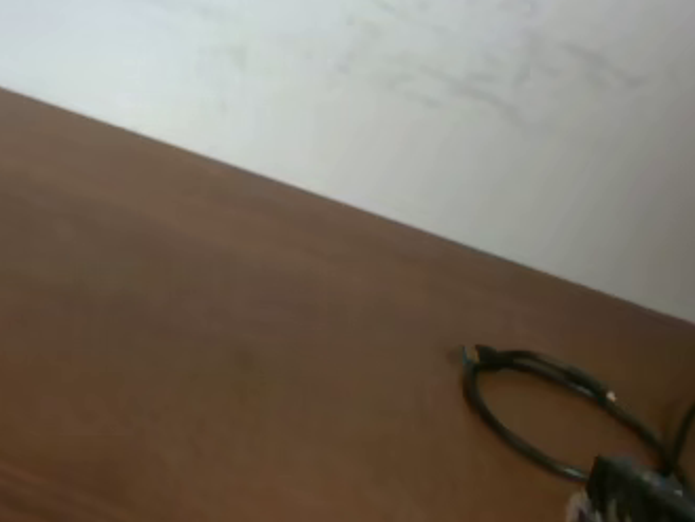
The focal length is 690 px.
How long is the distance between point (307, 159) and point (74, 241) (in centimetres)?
25.2

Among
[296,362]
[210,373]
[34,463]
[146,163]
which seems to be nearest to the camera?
[34,463]

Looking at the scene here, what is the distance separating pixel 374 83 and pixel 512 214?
17.5 cm

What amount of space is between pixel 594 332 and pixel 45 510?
1.530 ft

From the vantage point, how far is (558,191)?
635 mm

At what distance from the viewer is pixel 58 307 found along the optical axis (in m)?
0.37

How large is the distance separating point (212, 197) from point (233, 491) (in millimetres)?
295

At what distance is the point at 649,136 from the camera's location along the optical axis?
61.0 cm

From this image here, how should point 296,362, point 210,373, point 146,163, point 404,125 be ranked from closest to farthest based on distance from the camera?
point 210,373, point 296,362, point 146,163, point 404,125

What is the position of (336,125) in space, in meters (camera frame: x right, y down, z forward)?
(-0.011, -0.120, 0.608)

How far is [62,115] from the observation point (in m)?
0.59

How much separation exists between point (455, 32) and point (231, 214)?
0.773ft

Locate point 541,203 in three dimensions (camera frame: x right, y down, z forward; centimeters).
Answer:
(17.1, -5.2, 64.1)

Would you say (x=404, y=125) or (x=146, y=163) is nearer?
(x=146, y=163)

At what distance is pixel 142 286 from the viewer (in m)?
0.42

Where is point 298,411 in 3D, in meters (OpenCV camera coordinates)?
(-0.028, 0.082, 0.378)

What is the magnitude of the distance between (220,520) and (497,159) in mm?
424

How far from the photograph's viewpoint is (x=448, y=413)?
16.85 inches

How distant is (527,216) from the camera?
647 mm

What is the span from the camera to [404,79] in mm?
587

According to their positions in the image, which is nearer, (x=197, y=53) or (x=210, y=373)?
(x=210, y=373)

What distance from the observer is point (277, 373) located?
39.9cm

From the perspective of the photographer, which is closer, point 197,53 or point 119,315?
point 119,315
